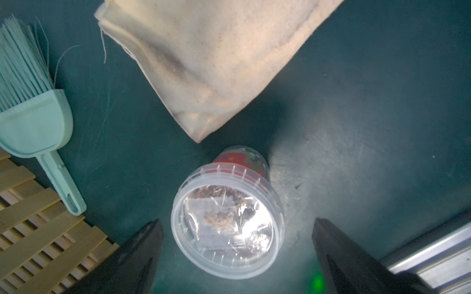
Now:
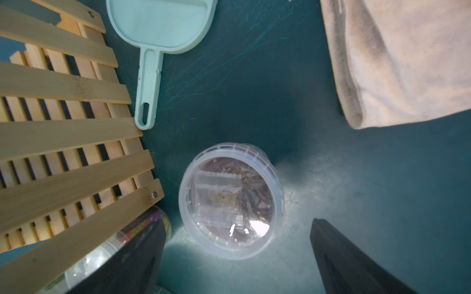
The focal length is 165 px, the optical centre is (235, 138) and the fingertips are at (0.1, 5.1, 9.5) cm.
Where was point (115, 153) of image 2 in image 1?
[64, 245]
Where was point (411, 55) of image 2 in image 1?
[211, 56]
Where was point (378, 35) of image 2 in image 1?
[172, 59]
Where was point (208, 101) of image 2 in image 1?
[109, 167]
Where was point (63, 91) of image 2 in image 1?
out of view
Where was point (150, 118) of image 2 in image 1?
[78, 204]
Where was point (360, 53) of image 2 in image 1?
[170, 79]
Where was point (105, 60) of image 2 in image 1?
[18, 181]
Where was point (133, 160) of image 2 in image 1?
[83, 241]
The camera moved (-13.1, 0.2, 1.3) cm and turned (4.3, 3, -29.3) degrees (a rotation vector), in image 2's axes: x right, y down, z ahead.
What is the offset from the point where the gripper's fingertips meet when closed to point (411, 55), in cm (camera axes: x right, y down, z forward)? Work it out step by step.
Match in image 1: (211, 56)
Lens distortion: small
Corrected for the turn = (211, 56) rotated by (-4.3, -3, 29.3) degrees = (242, 67)
Shift in x = 242 - 411 = -169 px
Pixels from centre = 242 - 235 = 7 px
Depth = (focal length · move right - pixels from centre · move ahead) / shift = (165 · (-13.1) - 7 · 1.3) / (-169) = (-2161.5 - 9.1) / (-169) = -2170.6 / (-169) = 12.8 cm
Right of the camera ≈ 13.7 cm
Down from the camera ≈ -6.0 cm
Offset = (right, down, depth) - fingertips = (13.7, -6.0, 12.8) - (0.1, 5.1, 9.5) = (13.6, -11.1, 3.3) cm
If I closed now, would that point be between the fingertips? no
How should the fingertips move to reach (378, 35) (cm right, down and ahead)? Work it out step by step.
Match in image 1: (172, 59)
Lens distortion: small
Corrected for the turn = (172, 59) rotated by (-4.3, -3, 29.3) degrees = (208, 50)
Shift in x = 208 - 378 = -170 px
Pixels from centre = 208 - 235 = -27 px
Depth = (focal length · move right - pixels from centre · move ahead) / shift = (165 · (-13.1) - (-27) · 1.3) / (-170) = (-2161.5 - (-35.1)) / (-170) = -2126.4 / (-170) = 12.5 cm
Right of the camera ≈ 10.8 cm
Down from the camera ≈ -7.3 cm
Offset = (right, down, depth) - fingertips = (10.8, -7.3, 12.5) - (0.1, 5.1, 9.5) = (10.7, -12.4, 3.0) cm
If I closed now, would that point be between the fingertips? no
